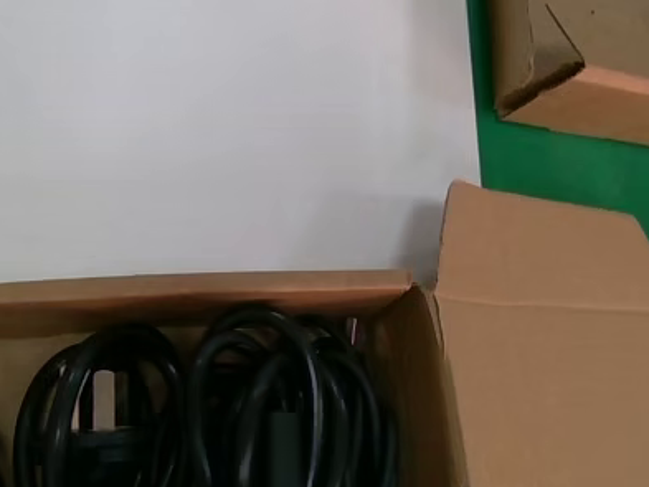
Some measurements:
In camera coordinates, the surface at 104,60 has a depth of 10.1 inches.
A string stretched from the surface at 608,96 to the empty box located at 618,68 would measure 0.6 inches.
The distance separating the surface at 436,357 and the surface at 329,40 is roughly 6.3 inches.
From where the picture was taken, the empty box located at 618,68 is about 11.2 inches away.
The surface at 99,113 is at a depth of 9.8 inches.
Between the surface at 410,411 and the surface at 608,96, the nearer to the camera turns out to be the surface at 410,411.
